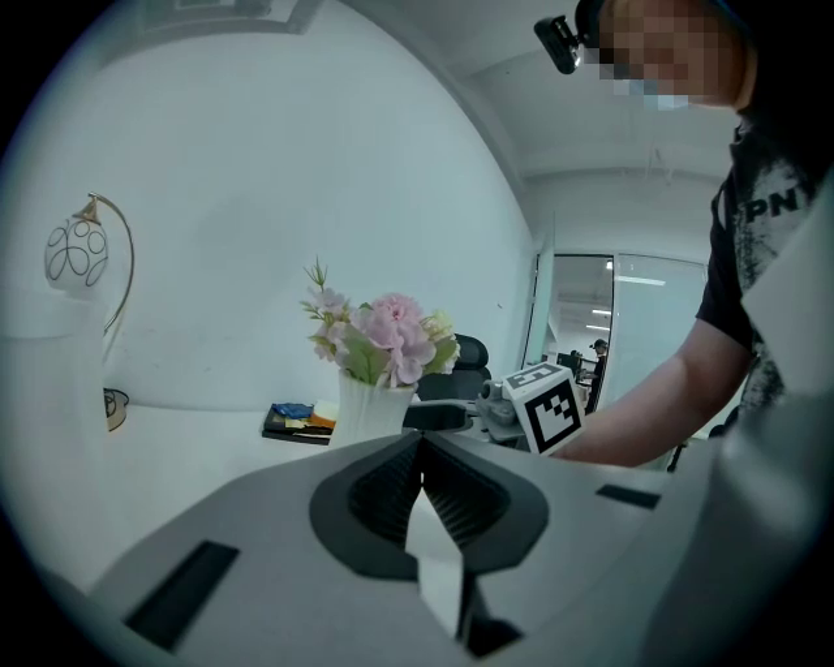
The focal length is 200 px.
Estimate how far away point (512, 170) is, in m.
1.666
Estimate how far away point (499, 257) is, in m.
1.304
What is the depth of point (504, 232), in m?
1.340
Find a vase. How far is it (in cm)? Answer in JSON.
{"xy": [372, 413], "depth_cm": 14.7}
